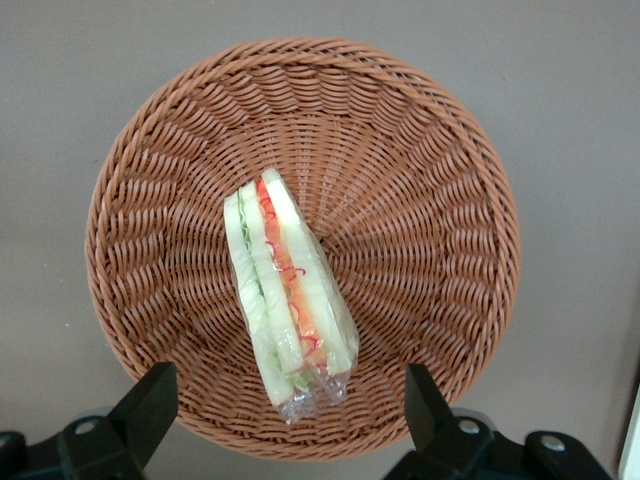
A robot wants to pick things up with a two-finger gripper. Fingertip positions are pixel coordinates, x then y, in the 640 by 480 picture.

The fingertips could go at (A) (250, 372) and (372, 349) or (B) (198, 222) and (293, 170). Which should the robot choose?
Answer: A

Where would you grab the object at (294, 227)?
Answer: [[243, 361], [352, 289]]

